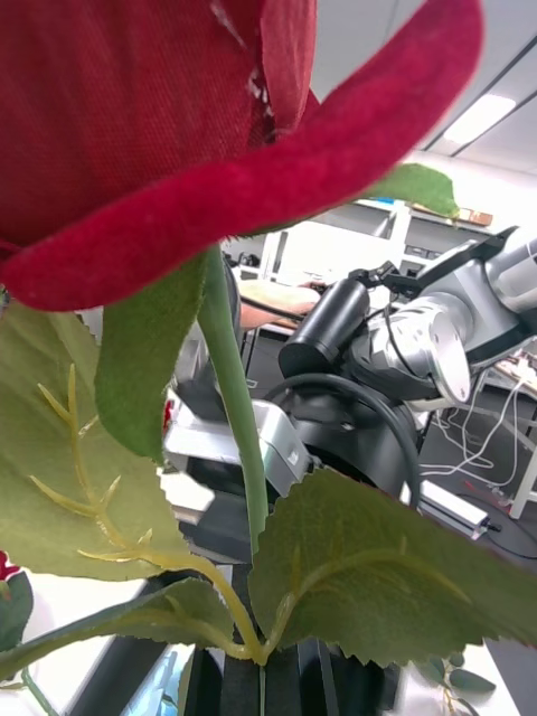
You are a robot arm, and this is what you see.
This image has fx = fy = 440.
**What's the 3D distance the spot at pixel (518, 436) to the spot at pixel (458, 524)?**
172 centimetres

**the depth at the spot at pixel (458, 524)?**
225 centimetres

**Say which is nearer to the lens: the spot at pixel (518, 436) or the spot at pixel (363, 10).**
the spot at pixel (363, 10)

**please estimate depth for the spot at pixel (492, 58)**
309 centimetres

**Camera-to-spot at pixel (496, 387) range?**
548 centimetres

